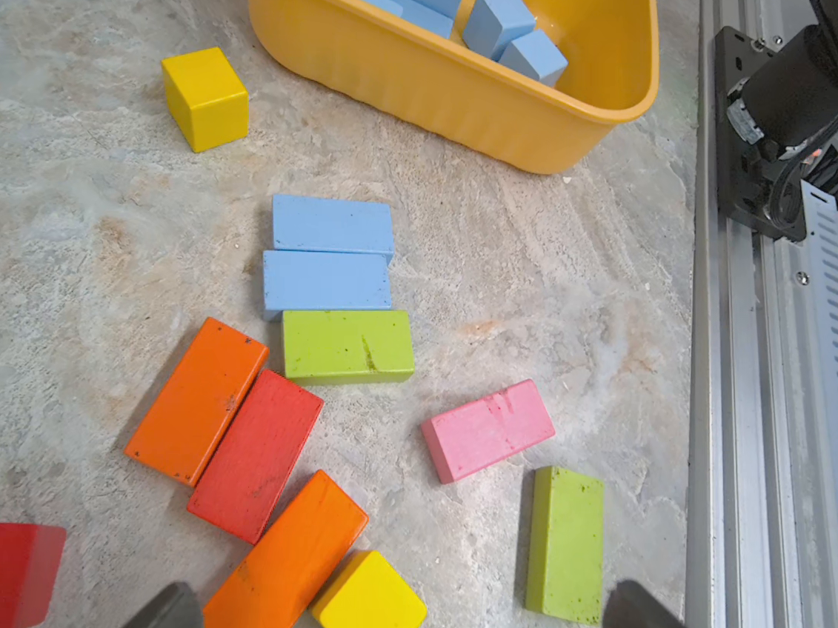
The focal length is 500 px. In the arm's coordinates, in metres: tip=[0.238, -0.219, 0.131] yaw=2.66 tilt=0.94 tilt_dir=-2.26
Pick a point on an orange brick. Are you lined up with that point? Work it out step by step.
Orange brick: at (277, 580)
Where the gripper would land, going straight down: (335, 578)
Gap right in the picture ≈ -0.020 m
Gap up in the picture ≈ -0.001 m
Picture right, in the arm's axes = (cos(yaw), sin(yaw)) = (cos(2.66), sin(2.66)) = (-0.886, 0.463)
Picture up, in the arm's axes = (-sin(yaw), cos(yaw)) = (-0.463, -0.886)
Move = gap right × picture right + gap up × picture up = -0.020 × (-0.886, 0.463) + (-0.001) × (-0.463, -0.886) = (0.018, -0.008) m
New position = tip + move = (0.238, -0.219) + (0.018, -0.008) = (0.256, -0.227) m
Distance to move = √(0.018² + (-0.008)²) = 0.01970 m
Lined up (within 0.02 m)? 0.01970 < 0.02, so yes
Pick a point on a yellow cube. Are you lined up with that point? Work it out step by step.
Yellow cube: at (370, 616)
Where the gripper would land, going straight down: (335, 578)
Gap right in the picture ≈ 0.013 m
Gap up in the picture ≈ -0.011 m
Picture right, in the arm's axes = (cos(yaw), sin(yaw)) = (cos(2.66), sin(2.66)) = (-0.886, 0.463)
Picture up, in the arm's axes = (-sin(yaw), cos(yaw)) = (-0.463, -0.886)
Move = gap right × picture right + gap up × picture up = 0.013 × (-0.886, 0.463) + (-0.011) × (-0.463, -0.886) = (-0.006, 0.016) m
New position = tip + move = (0.238, -0.219) + (-0.006, 0.016) = (0.232, -0.203) m
Distance to move = √((-0.006)² + 0.016²) = 0.017 m
Lined up (within 0.02 m)? 0.017 < 0.02, so yes
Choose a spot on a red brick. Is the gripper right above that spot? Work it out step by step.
Red brick: at (258, 458)
Where the gripper would land, going straight down: (335, 578)
Gap right in the picture ≈ -0.031 m
Gap up in the picture ≈ 0.039 m
Picture right, in the arm's axes = (cos(yaw), sin(yaw)) = (cos(2.66), sin(2.66)) = (-0.886, 0.463)
Picture up, in the arm's axes = (-sin(yaw), cos(yaw)) = (-0.463, -0.886)
Move = gap right × picture right + gap up × picture up = -0.031 × (-0.886, 0.463) + 0.039 × (-0.463, -0.886) = (0.009, -0.049) m
New position = tip + move = (0.238, -0.219) + (0.009, -0.049) = (0.247, -0.268) m
Distance to move = √(0.009² + (-0.049)²) = 0.050 m
Lined up (within 0.02 m)? 0.050 ≥ 0.02, so no
